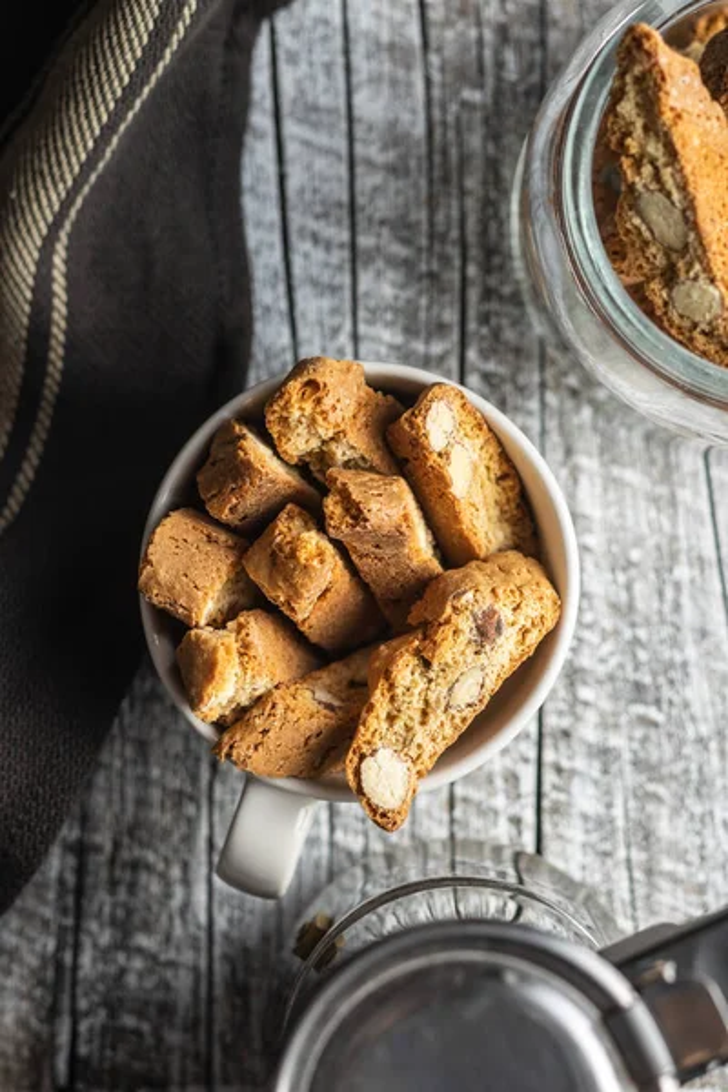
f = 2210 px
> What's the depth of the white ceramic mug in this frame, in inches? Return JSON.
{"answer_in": 17.8}
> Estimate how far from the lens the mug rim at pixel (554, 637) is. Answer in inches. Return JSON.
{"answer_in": 17.8}
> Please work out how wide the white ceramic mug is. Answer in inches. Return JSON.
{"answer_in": 3.4}
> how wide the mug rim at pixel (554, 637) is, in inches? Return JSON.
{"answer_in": 3.5}
